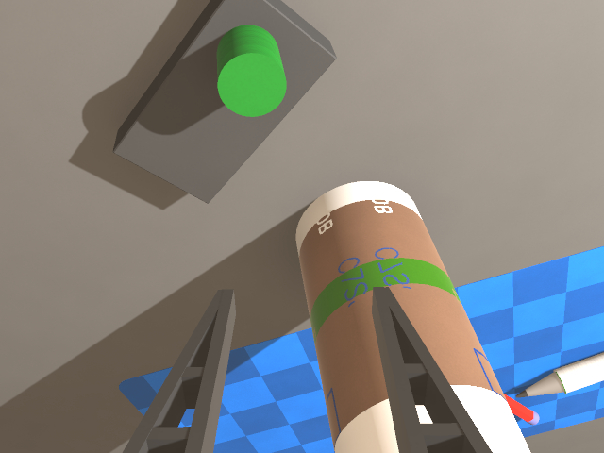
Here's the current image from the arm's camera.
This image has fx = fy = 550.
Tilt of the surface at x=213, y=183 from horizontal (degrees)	0
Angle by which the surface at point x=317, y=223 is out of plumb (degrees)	1
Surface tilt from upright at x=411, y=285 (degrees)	0
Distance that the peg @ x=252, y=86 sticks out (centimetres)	2.4
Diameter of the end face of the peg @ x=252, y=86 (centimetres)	2.3
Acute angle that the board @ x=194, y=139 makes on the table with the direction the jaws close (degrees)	49
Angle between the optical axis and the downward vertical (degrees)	41
